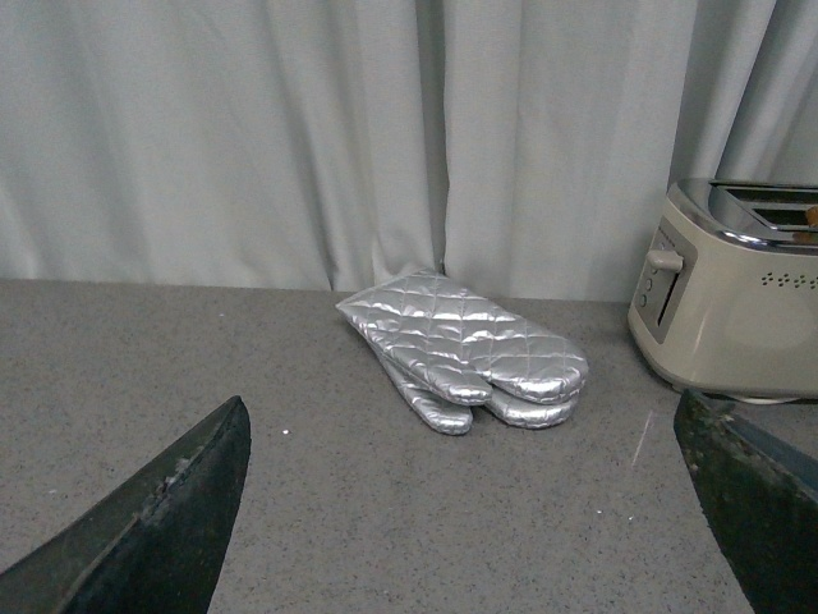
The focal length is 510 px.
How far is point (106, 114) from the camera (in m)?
0.581
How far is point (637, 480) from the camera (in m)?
0.438
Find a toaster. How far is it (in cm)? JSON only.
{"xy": [722, 314], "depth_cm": 47.2}
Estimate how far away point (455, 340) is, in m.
0.557
